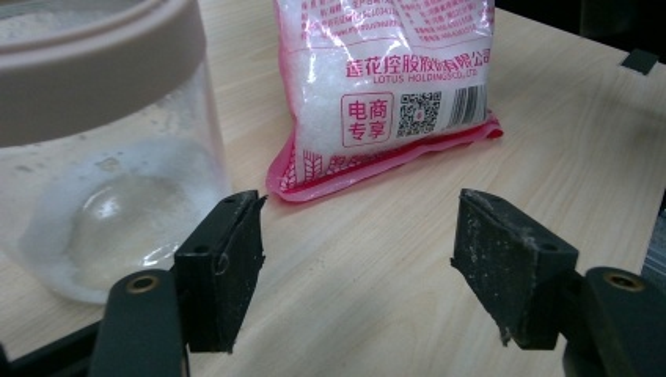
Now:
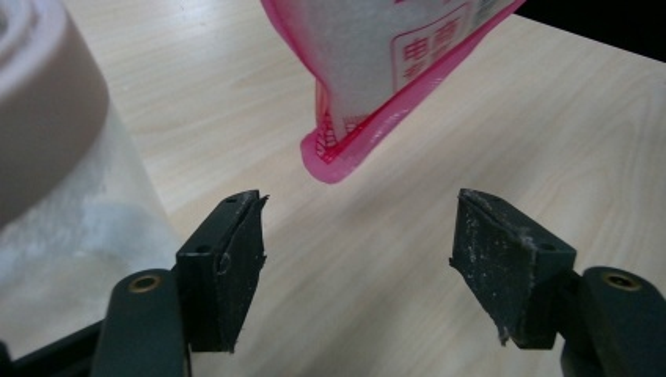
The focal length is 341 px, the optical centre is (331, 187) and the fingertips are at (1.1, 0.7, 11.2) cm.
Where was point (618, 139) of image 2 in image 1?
[572, 106]
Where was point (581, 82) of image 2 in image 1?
[547, 62]
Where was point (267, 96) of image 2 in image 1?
[269, 71]
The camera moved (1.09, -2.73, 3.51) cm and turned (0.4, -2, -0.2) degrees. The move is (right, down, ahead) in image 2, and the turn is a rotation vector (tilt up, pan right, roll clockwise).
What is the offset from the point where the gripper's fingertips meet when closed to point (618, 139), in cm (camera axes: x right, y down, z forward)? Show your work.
In image 1: (572, 106)
Lens distortion: small
Without the rotation = (572, 106) rotated by (-0.4, 2, 0.2) degrees = (590, 107)
Shift in y = 107 - 139 = -32 px
Pixels from centre = 107 - 187 = -80 px
Depth = (focal length * move down - pixels from centre * move ahead) / shift = (341 * (-2.73) - (-80) * 3.51) / (-32) = (-930.93 - (-280.8)) / (-32) = -650.13 / (-32) = 20.3 cm
Right of the camera ~ 17.3 cm
Down from the camera ~ -2.9 cm
Offset = (right, down, depth) - fingertips = (17.3, -2.9, 20.3) - (1.1, 0.7, 11.2) = (16.2, -3.6, 9.1) cm
If I closed now, would that point be between the fingertips? no
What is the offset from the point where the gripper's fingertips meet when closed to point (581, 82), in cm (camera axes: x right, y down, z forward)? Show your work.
In image 1: (547, 62)
Lens distortion: small
Without the rotation = (547, 62) rotated by (-0.4, 2, 0.2) degrees = (564, 63)
Shift in y = 63 - 82 = -19 px
Pixels from centre = 63 - 187 = -124 px
Depth = (focal length * move down - pixels from centre * move ahead) / shift = (341 * (-2.73) - (-124) * 3.51) / (-19) = (-930.93 - (-435.24)) / (-19) = -495.69 / (-19) = 26.1 cm
Right of the camera ~ 19.4 cm
Down from the camera ~ -8.1 cm
Offset = (right, down, depth) - fingertips = (19.4, -8.1, 26.1) - (1.1, 0.7, 11.2) = (18.3, -8.8, 14.9) cm
If I closed now, would that point be between the fingertips? no
